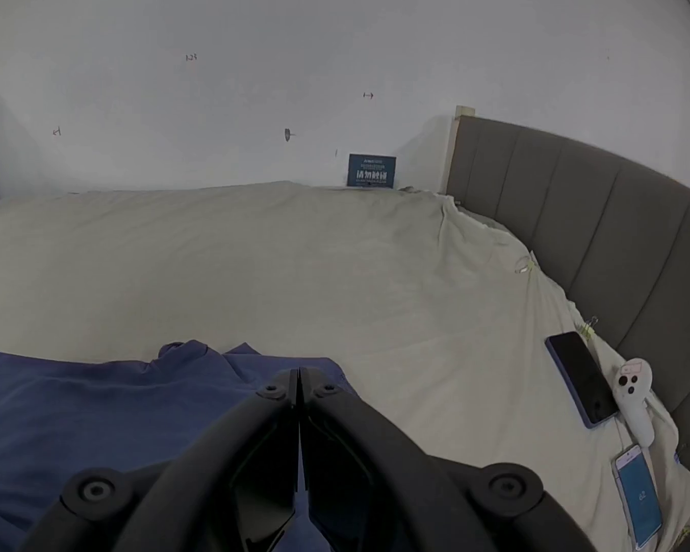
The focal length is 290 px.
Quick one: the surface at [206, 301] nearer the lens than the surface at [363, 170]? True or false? true
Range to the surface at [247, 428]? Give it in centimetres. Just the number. 6.7
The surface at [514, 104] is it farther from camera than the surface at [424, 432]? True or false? true
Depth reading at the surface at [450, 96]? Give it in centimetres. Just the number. 89.7
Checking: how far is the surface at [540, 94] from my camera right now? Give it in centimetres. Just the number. 92.1
